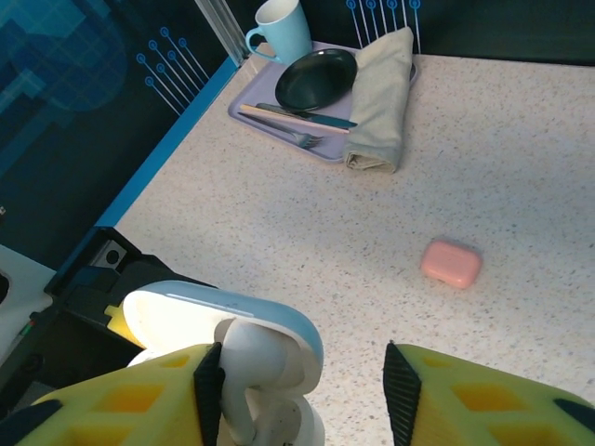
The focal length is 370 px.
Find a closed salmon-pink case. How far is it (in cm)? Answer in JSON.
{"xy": [452, 263], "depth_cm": 39.5}
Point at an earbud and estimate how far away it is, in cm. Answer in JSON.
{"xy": [251, 362], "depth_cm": 8.4}
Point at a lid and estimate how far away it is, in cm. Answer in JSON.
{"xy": [223, 310], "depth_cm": 8.9}
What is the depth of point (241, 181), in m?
0.610
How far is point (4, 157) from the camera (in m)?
0.581
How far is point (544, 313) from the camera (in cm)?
35.7
